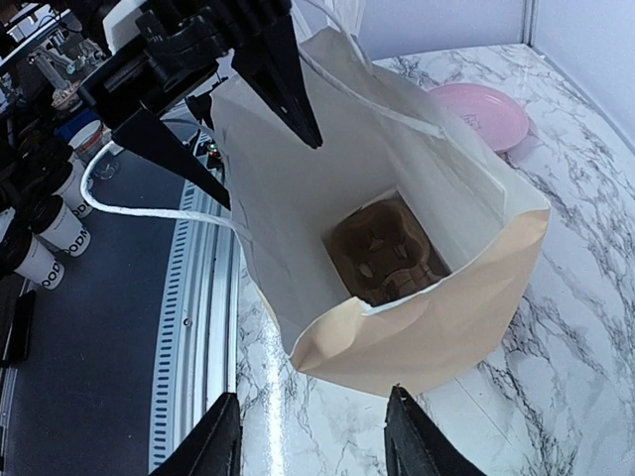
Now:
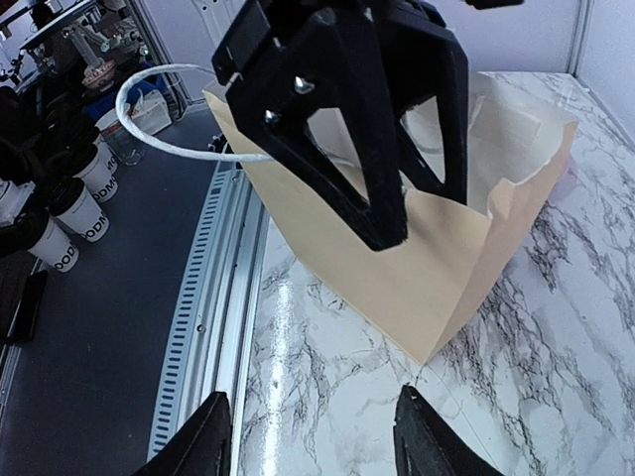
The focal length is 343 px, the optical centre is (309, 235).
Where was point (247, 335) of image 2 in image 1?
[232, 322]
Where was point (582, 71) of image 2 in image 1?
[537, 40]
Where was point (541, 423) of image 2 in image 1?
[530, 374]
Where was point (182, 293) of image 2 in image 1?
[166, 291]
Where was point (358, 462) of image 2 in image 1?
[353, 432]
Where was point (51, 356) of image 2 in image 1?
[46, 371]
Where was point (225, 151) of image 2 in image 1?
[195, 154]
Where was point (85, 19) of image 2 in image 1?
[49, 42]
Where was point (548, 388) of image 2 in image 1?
[532, 338]
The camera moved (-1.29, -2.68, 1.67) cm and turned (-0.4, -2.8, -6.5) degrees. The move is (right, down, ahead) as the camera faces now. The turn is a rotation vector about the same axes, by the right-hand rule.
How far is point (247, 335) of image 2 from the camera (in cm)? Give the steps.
In image 1: (232, 322)
Lens distortion: small
Without the rotation = (232, 322) rotated by (0.4, 2.8, 6.5) degrees = (240, 310)
Shift in y = 310 - 335 = -25 px
Pixels from centre = 310 - 235 = 75 px
Depth = (focal length * move down - pixels from centre * move ahead) / shift = (343 * (-2.68) - 75 * 1.67) / (-25) = (-919.24 - 125.25) / (-25) = -1044.49 / (-25) = 41.8 cm
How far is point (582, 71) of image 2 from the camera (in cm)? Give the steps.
In image 1: (537, 40)
Lens distortion: too large to triangulate
Estimated depth ≈ 59.5 cm
